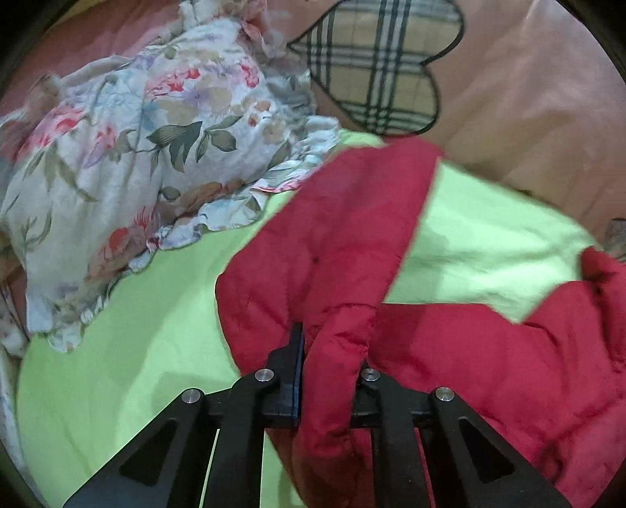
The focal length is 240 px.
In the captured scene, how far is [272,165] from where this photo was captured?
0.211 m

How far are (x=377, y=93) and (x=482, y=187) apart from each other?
143mm

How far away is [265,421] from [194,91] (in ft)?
0.828

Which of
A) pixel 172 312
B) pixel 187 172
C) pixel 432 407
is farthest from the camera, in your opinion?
pixel 187 172

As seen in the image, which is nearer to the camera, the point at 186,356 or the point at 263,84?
the point at 186,356

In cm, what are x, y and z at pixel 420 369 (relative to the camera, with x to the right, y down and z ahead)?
(6.3, 6.3, 12.6)

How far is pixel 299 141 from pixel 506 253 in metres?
0.219

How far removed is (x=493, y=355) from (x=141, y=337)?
25.1cm

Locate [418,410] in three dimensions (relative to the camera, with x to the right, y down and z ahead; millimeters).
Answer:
(33, 47, 62)

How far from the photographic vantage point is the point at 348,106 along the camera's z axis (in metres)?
0.224

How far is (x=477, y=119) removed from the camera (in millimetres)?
163

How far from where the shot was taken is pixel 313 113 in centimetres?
23.7

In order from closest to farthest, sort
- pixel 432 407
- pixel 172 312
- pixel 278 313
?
pixel 432 407 < pixel 278 313 < pixel 172 312

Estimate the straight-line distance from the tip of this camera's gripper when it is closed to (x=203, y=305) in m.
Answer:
0.087

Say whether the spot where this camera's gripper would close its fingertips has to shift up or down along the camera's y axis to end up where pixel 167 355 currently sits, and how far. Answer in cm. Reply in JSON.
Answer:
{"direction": "down", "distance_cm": 2.9}

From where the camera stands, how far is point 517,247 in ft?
0.524

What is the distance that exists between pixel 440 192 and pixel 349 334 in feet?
0.554

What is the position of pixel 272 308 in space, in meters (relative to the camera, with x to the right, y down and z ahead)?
(-0.023, 0.023, 0.128)

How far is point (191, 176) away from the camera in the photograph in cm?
19.2

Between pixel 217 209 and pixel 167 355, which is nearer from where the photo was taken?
pixel 167 355

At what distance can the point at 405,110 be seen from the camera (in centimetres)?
19.9

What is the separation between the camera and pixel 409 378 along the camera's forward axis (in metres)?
0.127

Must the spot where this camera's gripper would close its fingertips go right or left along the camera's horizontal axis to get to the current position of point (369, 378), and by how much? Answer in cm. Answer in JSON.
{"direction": "right", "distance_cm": 1.9}

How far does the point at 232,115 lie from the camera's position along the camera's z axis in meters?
0.197

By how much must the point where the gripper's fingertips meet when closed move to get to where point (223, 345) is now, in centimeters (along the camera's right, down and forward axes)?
(-6.2, 1.9, 1.7)

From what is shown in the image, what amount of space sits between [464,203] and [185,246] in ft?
0.818

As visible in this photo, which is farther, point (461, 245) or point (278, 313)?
point (461, 245)
